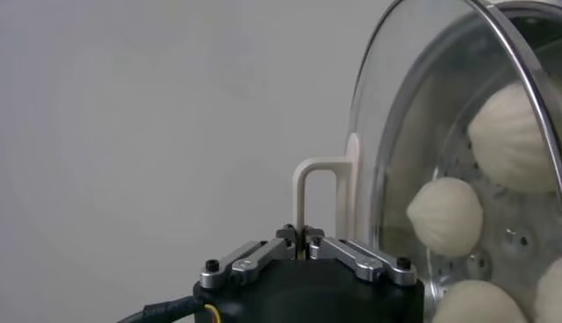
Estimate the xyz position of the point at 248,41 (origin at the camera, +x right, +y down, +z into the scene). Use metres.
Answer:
(-0.066, -0.224, 0.527)

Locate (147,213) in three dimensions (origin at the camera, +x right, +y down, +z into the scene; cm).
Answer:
(-27.1, 9.8, 56.9)

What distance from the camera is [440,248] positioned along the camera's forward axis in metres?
0.27

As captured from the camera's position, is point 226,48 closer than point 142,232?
Yes

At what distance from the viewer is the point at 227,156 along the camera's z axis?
551mm

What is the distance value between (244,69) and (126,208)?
35.7 centimetres

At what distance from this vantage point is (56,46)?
0.54m

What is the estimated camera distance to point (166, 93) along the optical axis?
1.775ft

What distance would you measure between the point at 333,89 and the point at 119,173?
0.44 meters

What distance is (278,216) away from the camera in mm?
565

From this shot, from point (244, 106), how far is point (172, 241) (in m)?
0.30

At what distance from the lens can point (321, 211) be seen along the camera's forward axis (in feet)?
1.84

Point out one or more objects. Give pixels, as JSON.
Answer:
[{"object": "lid", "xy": [412, 114]}, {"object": "handle", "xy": [299, 195]}]

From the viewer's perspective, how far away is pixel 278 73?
0.53 metres

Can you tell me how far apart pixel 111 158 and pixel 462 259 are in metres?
0.59

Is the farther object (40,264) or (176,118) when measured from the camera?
(40,264)

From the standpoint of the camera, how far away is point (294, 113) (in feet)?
1.77
